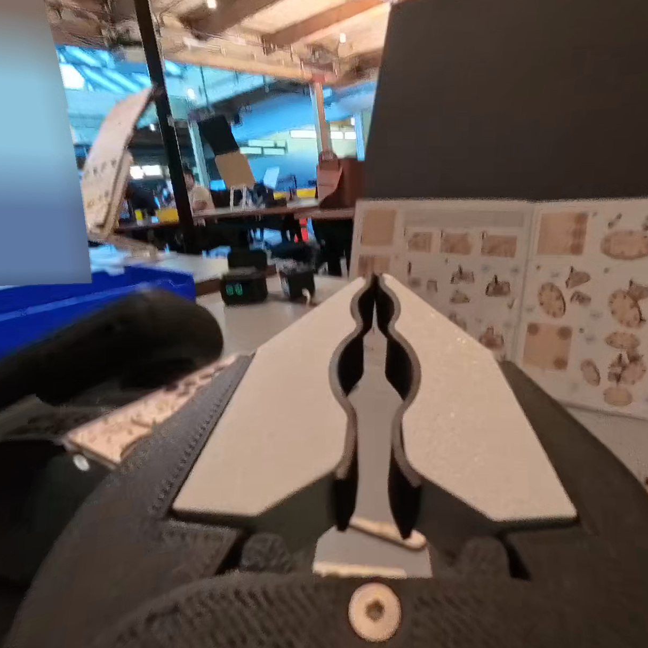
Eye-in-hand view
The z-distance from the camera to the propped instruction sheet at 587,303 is 32.4 cm.
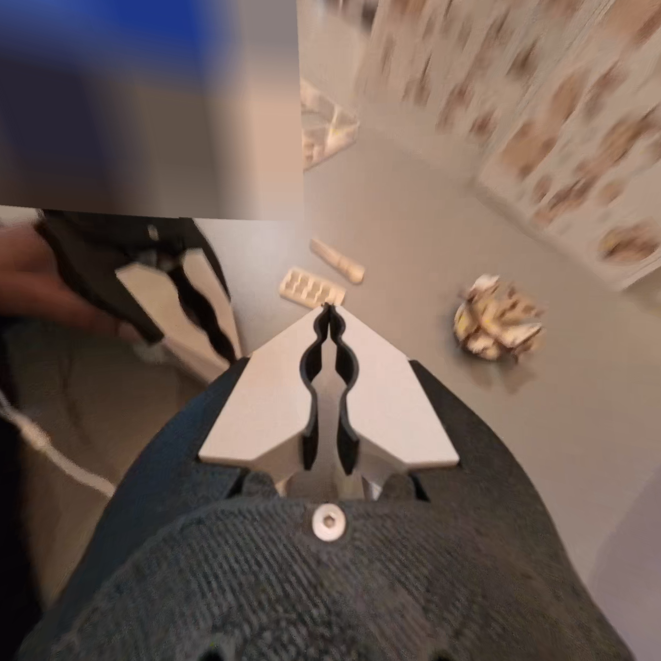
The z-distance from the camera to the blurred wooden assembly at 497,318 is 23.1 cm.
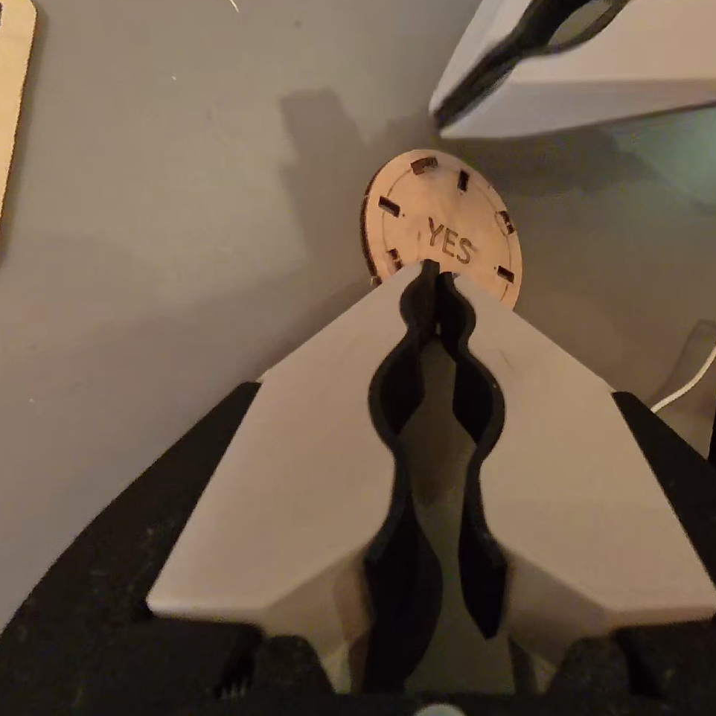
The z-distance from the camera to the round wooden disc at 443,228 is 15.8 cm.
